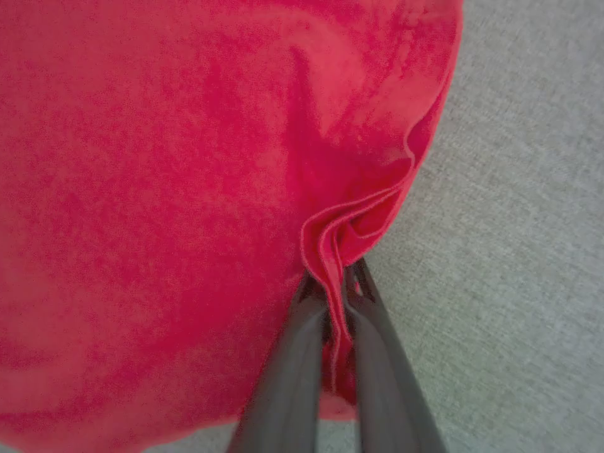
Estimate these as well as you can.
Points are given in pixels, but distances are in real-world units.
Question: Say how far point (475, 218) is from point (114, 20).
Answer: 13.0 cm.

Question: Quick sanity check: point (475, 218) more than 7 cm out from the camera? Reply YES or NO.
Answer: YES.

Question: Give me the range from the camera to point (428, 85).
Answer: 8.7 cm.

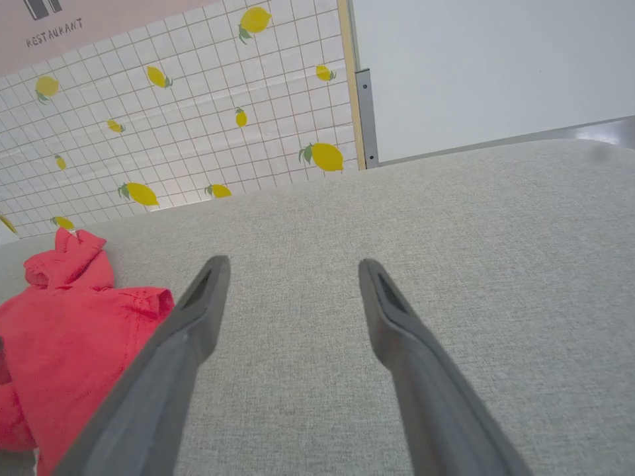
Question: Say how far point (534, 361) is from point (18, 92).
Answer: 119.4 cm.

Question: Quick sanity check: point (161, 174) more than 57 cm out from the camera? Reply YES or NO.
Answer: YES.

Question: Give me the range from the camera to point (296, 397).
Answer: 18.5 cm.

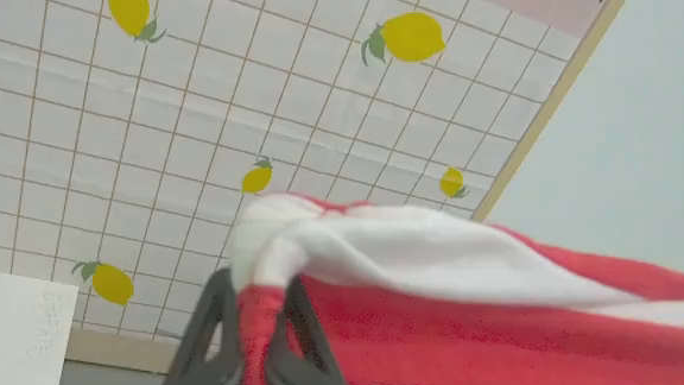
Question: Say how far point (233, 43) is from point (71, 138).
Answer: 19.6 cm.

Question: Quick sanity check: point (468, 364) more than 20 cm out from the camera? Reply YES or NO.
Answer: NO.

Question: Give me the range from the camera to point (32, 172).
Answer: 58.8 cm.

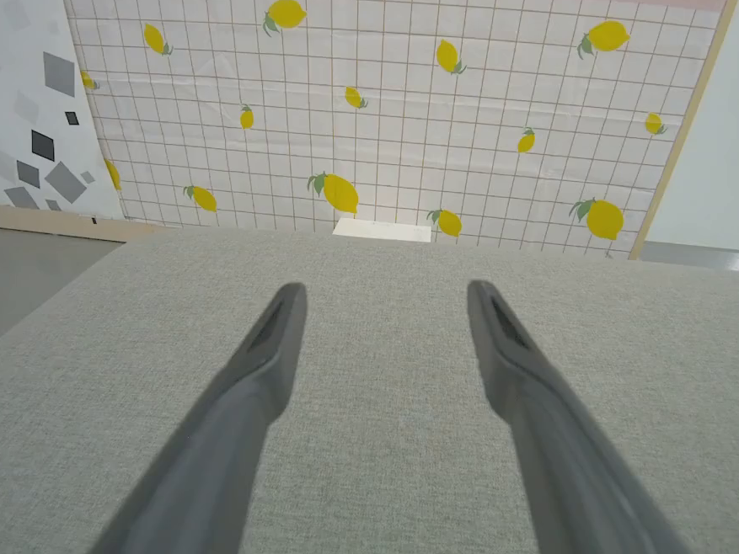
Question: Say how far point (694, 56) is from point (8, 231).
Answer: 167.7 cm.

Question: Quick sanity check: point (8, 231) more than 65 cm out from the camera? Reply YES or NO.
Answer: YES.

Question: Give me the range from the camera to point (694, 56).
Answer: 70.0 cm.

